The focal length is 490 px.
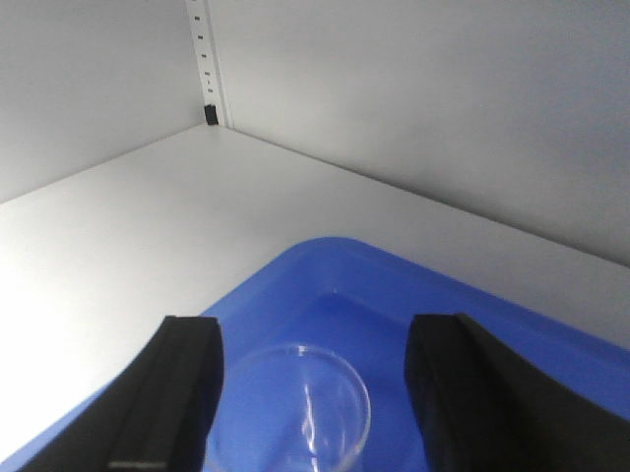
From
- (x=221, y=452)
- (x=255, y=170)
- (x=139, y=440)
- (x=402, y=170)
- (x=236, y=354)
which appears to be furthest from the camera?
(x=255, y=170)

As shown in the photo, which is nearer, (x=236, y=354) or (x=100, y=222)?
(x=236, y=354)

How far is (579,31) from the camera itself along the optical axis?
0.31m

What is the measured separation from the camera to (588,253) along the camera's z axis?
36.0 cm

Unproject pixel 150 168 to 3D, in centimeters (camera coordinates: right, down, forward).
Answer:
(-16.9, -5.3, 50.5)

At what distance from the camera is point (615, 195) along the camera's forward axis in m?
0.34

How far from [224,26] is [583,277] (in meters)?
0.41

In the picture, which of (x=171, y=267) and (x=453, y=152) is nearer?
(x=171, y=267)

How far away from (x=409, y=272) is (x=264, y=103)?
30.1 centimetres

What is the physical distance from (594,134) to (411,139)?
0.458 ft

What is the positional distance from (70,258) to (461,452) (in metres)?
0.38

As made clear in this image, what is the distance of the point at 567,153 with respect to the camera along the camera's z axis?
0.35 metres

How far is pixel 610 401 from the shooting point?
9.84 inches

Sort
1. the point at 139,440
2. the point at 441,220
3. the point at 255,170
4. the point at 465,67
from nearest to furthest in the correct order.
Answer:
the point at 139,440
the point at 465,67
the point at 441,220
the point at 255,170

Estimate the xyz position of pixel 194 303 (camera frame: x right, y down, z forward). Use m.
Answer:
(-0.082, 0.058, 0.335)

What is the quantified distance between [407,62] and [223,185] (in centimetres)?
20.0

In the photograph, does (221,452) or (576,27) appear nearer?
(221,452)

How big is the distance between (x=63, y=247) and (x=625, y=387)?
39.6cm

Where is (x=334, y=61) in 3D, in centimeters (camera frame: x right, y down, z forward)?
(1.8, -14.2, 43.9)

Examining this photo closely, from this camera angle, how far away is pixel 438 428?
0.275 ft

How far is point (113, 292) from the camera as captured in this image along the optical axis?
0.35 m

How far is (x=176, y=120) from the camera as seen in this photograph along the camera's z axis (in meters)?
0.57

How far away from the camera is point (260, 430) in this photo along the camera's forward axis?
25.4 cm
